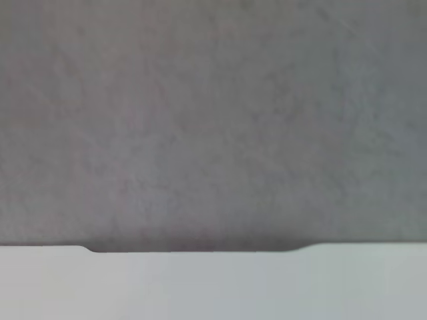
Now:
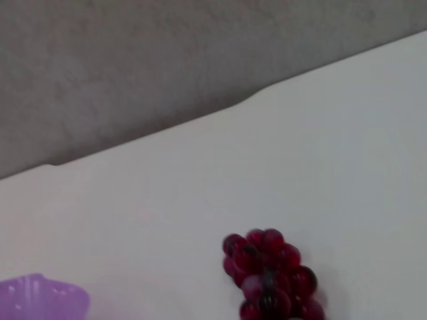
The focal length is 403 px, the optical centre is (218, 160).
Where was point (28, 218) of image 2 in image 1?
[56, 303]
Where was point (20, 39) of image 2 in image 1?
[111, 134]
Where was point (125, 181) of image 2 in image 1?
[164, 298]
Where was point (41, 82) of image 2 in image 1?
[112, 173]
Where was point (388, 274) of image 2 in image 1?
out of view
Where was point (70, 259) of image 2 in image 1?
out of view
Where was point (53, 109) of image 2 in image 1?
[111, 198]
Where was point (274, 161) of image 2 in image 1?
out of view
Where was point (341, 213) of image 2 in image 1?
out of view
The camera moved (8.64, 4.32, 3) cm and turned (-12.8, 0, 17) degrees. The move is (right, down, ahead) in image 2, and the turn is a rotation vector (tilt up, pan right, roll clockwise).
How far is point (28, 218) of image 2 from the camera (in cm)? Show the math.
Same point in image 1: (56, 303)
Lens distortion: small
Without the rotation = (56, 303) rotated by (12.8, 0, -17) degrees = (99, 247)
Parallax in x = 99 - 28 = 71 px
Pixels from centre = 99 - 218 = -119 px
Depth = (focal length * move right - pixels from centre * move ahead) / parallax = (403 * 8.64 - (-119) * 3) / 71 = (3481.92 - (-357)) / 71 = 3838.92 / 71 = 54.1 cm
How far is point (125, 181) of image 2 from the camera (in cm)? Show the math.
Same point in image 1: (164, 298)
Lens distortion: small
Without the rotation = (164, 298) rotated by (12.8, 0, -17) degrees = (194, 213)
Parallax in x = 194 - 125 = 69 px
Pixels from centre = 194 - 218 = -24 px
Depth = (focal length * move right - pixels from centre * move ahead) / parallax = (403 * 8.64 - (-24) * 3) / 69 = (3481.92 - (-72)) / 69 = 3553.92 / 69 = 51.5 cm
